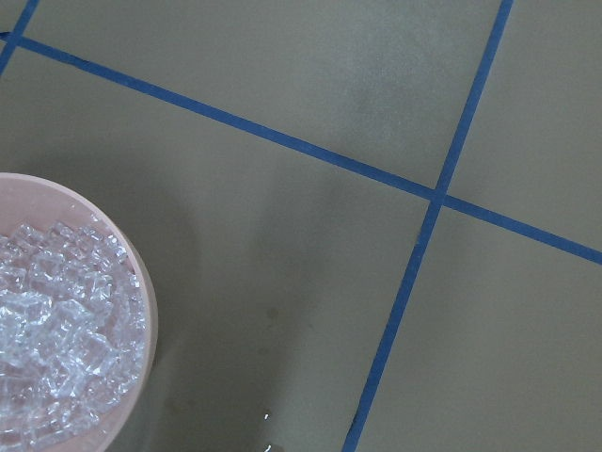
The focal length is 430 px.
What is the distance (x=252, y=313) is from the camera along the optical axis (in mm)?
355

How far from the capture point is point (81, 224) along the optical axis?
324mm

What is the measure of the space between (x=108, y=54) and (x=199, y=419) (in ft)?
1.054

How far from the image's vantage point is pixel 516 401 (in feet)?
1.135

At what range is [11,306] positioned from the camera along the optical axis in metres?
0.307

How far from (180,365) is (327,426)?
4.98 inches

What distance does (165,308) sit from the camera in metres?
0.353

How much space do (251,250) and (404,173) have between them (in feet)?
0.478

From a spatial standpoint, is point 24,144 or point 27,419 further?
point 24,144

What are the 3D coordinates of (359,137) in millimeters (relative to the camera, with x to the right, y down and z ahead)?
(50, -76, 376)

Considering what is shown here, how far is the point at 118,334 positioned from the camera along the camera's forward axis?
315 mm

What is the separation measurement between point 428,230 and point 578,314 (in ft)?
0.458

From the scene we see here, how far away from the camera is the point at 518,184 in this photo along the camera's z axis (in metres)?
0.371

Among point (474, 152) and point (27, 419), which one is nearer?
point (27, 419)

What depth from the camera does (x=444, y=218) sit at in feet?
1.202

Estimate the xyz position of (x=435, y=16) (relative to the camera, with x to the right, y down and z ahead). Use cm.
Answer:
(12.1, -18.8, 39.2)

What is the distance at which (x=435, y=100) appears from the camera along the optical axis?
15.00 inches

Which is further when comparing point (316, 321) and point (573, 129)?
point (573, 129)

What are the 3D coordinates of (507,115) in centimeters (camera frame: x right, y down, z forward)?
(17.9, -9.5, 37.9)

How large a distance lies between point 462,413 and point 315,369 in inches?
4.77

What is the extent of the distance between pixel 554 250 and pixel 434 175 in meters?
0.117
